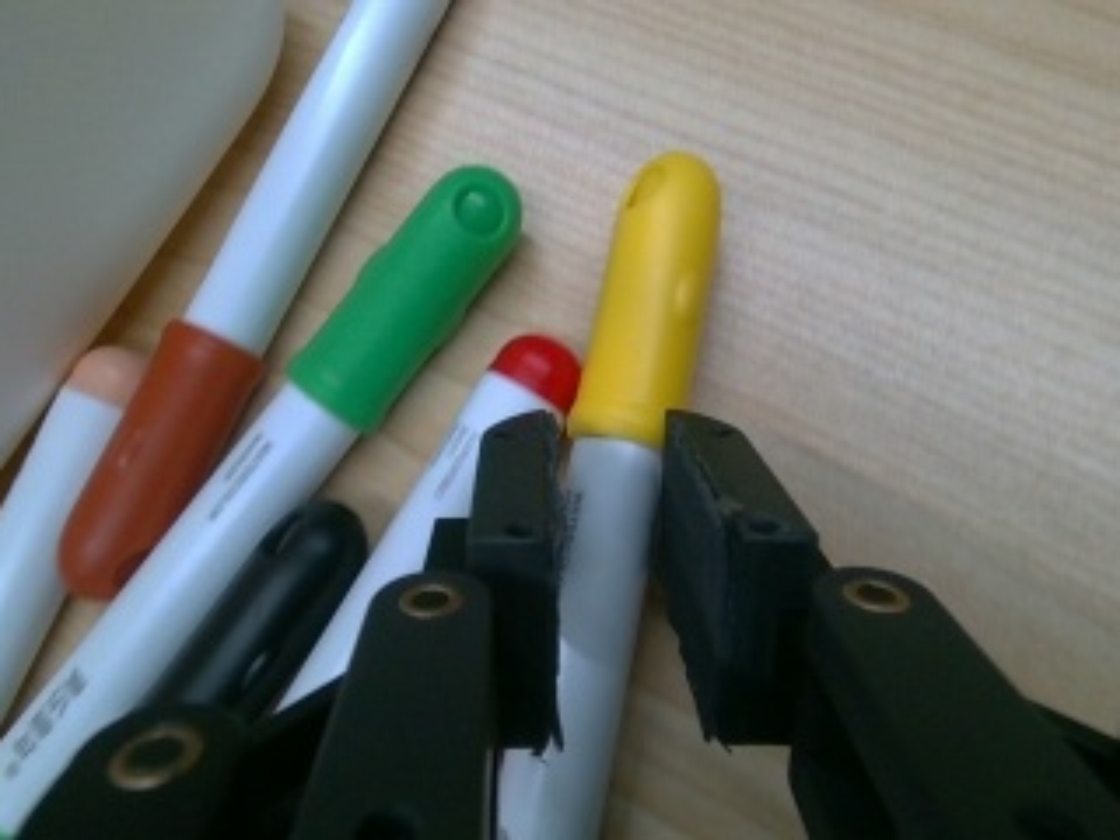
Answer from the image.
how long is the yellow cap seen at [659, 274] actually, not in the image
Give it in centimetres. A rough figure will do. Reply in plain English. The length of the yellow cap seen at [659, 274] is about 4 cm.
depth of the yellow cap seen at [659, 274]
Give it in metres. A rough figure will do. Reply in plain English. The yellow cap seen at [659, 274] appears at a camera distance of 0.09 m.
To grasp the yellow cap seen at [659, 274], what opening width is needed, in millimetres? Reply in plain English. A grasp on the yellow cap seen at [659, 274] requires a jaw opening of about 12 mm.
